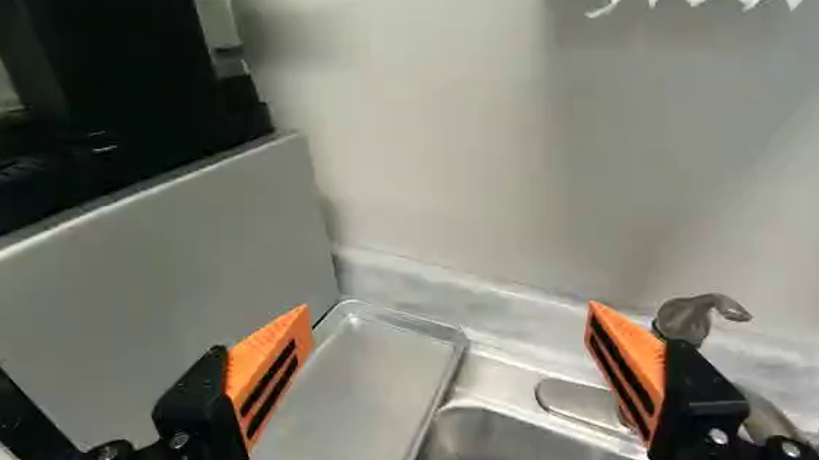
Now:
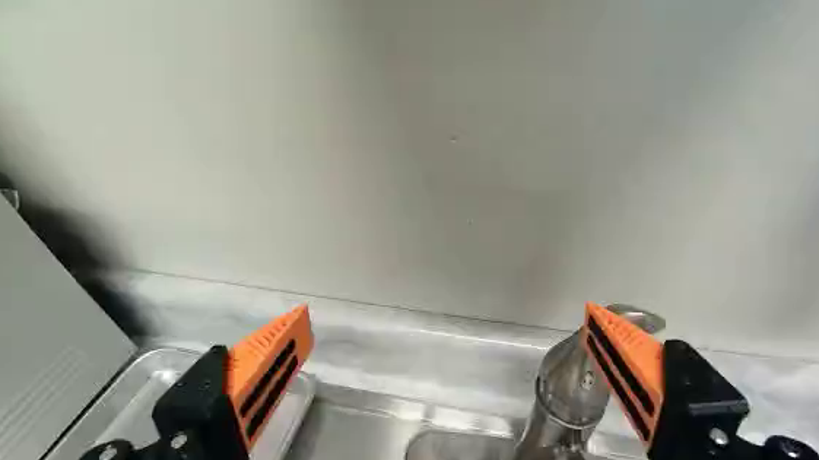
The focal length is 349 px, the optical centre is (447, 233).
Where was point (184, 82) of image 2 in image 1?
[436, 123]
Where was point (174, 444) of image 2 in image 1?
on the gripper
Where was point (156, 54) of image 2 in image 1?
[426, 107]
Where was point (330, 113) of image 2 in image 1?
[524, 145]
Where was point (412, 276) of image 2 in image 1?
[549, 260]
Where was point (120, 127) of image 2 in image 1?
[381, 147]
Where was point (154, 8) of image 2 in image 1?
[435, 82]
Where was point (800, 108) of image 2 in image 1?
out of view
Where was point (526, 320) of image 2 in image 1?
[632, 302]
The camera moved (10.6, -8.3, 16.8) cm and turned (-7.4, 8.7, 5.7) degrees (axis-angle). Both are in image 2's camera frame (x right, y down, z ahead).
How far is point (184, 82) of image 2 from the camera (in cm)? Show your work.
Same point in image 1: (436, 123)
Lens distortion: small
Corrected for the turn = (436, 123) rotated by (7.4, -8.7, -5.7) degrees = (366, 73)
Parallax in x = 366 - 184 = 182 px
Pixels from centre = 366 - 447 = -81 px
Depth = (focal length · move right - pixels from centre · move ahead) / parallax = (349 · 10.6 - (-81) · 16.8) / 182 = (3699.4 - (-1360.8)) / 182 = 5060.2 / 182 = 27.8 cm
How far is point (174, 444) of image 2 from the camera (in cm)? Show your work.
Same point in image 1: it moves with the camera, so can't triangulate
Depth by eye ≈ 10.0 cm
